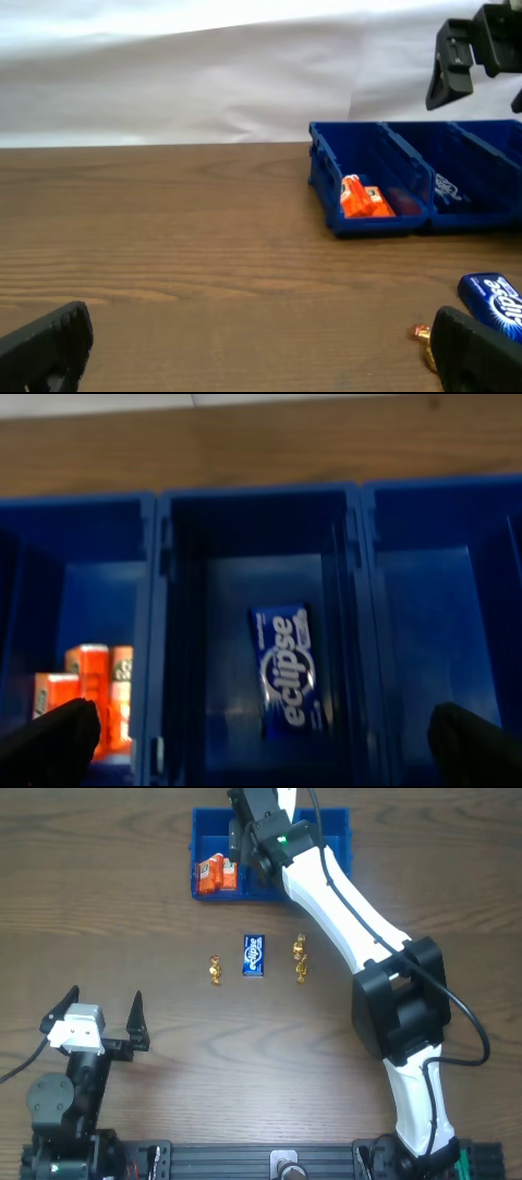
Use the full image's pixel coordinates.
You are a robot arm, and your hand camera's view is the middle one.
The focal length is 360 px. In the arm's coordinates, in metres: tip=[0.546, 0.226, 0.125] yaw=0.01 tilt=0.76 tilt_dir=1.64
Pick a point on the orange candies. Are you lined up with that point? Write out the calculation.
Orange candies: at (95, 688)
Going straight down, the gripper lands at: (276, 696)
Gap right in the picture ≈ -0.102 m
Gap up in the picture ≈ 0.002 m
Picture right, in the arm's axes = (cos(yaw), sin(yaw)) = (cos(0.01), sin(0.01)) = (1.000, 0.010)
Picture up, in the arm's axes = (-sin(yaw), cos(yaw)) = (-0.010, 1.000)
Move = gap right × picture right + gap up × picture up = -0.102 × (1.000, 0.010) + 0.002 × (-0.010, 1.000) = (-0.102, 0.001) m
Target = tip + move = (0.546, 0.226) + (-0.102, 0.001) = (0.444, 0.227) m
Distance to move = √((-0.102)² + 0.001²) = 0.102 m
Lined up (within 0.02 m)? 0.102 ≥ 0.02, so no
